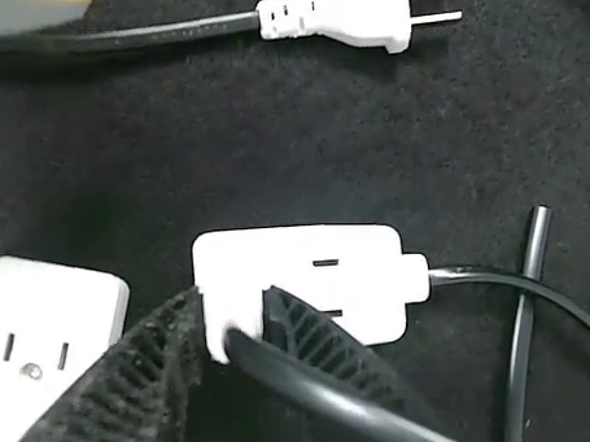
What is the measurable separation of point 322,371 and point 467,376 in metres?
0.071

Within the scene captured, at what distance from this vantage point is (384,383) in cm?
9.8

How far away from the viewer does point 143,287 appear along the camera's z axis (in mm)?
152

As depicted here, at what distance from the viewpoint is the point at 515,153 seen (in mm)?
166

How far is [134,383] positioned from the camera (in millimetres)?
100

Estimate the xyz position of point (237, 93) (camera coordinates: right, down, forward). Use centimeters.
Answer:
(-1.5, -3.4, 15.9)

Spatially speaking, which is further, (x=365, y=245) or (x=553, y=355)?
(x=553, y=355)

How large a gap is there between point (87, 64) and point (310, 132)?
62 mm

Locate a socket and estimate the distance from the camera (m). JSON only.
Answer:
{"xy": [315, 268], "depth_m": 0.138}

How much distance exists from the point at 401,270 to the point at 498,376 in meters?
0.047

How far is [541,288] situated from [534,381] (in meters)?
0.026

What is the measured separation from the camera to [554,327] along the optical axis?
0.164 m

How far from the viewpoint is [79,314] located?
0.130 meters

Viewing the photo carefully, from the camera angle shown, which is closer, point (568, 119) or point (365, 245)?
point (365, 245)

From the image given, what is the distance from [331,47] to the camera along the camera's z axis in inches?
6.41

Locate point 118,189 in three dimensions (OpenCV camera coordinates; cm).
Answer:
(-4.6, -0.8, 15.3)

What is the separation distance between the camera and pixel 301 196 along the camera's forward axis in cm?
15.9
